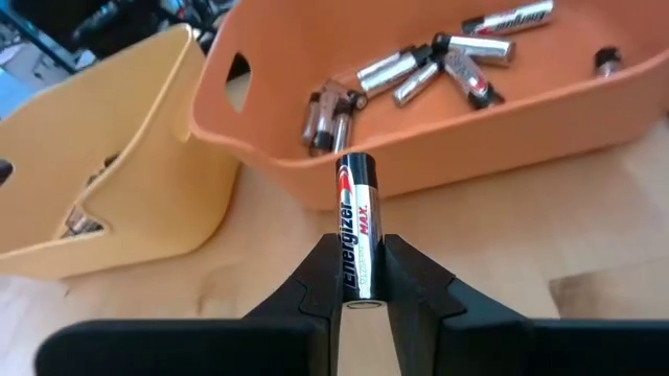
(1) What's the actual width across the silvery battery located at x=361, y=235?
Solution: 12 mm or so.
(2) Estimate the physical length of the silvery battery located at x=361, y=235 from the picture.
Solution: That's around 47 mm.
(3) From where this photo was taken, how far away is the silvery battery located at x=361, y=235?
Solution: The camera is 96 mm from the silvery battery located at x=361, y=235.
